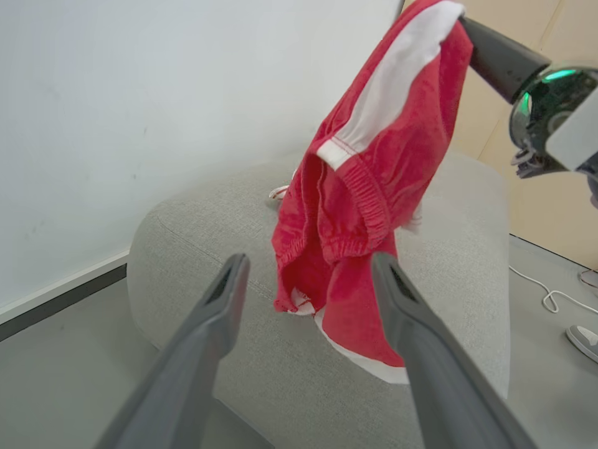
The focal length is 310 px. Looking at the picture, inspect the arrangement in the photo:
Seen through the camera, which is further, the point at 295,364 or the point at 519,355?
the point at 519,355

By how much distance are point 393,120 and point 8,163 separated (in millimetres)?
578

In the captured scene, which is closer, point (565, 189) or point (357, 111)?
point (357, 111)

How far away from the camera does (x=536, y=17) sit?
45.99 inches

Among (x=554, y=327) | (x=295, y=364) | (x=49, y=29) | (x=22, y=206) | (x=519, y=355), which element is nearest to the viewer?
(x=295, y=364)

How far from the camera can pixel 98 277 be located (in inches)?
26.87

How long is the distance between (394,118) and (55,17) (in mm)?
538

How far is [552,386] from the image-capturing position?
75.7 cm

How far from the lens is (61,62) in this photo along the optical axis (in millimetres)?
465

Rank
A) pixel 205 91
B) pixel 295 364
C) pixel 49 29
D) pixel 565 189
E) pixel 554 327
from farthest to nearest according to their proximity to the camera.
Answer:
pixel 565 189 > pixel 554 327 > pixel 205 91 > pixel 49 29 > pixel 295 364

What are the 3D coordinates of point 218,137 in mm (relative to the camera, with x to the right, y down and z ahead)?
(-214, -231, 820)

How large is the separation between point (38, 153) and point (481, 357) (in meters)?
0.71

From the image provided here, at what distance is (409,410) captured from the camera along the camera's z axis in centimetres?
29.9

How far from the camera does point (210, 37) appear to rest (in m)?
0.67

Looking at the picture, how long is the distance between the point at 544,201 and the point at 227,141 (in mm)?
1442

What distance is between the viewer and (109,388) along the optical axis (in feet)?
1.74

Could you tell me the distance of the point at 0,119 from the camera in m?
0.43

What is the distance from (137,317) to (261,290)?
0.871ft

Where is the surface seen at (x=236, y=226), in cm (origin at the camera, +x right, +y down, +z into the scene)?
(-8.8, 0.3, 43.0)

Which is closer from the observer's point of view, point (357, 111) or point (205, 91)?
point (357, 111)

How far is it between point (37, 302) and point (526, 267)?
5.411ft

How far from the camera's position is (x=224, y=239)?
41.4 centimetres

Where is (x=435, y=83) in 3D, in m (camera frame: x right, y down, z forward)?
(0.076, -0.079, 0.171)
